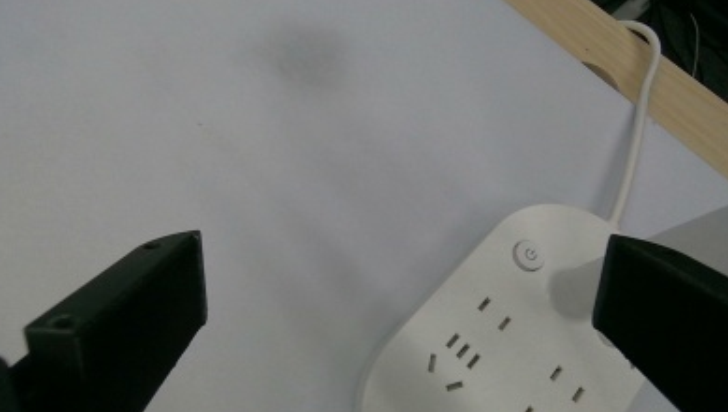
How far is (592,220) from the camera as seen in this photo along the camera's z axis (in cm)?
23.2

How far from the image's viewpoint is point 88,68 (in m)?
0.26

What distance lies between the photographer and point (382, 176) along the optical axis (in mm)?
250

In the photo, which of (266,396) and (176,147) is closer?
(266,396)

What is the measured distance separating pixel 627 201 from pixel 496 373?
157mm

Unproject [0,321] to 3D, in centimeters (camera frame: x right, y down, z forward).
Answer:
(-17.8, 5.6, 19.4)

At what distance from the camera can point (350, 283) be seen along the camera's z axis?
222mm

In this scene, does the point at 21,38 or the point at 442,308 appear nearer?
the point at 442,308

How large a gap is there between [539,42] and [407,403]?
0.908ft

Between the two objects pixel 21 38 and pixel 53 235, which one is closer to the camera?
pixel 53 235

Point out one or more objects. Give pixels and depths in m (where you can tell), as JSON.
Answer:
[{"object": "cord", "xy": [639, 130]}, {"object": "power button", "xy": [528, 255], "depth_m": 0.211}]

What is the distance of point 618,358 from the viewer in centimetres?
19.5

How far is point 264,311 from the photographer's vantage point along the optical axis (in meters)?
0.21

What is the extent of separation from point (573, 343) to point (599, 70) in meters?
0.24

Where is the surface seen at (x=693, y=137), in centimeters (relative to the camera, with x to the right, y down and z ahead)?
(23.5, -4.9, 29.3)

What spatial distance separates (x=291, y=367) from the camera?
0.661 ft

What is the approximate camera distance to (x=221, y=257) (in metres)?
0.22

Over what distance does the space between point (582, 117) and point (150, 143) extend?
0.939 feet
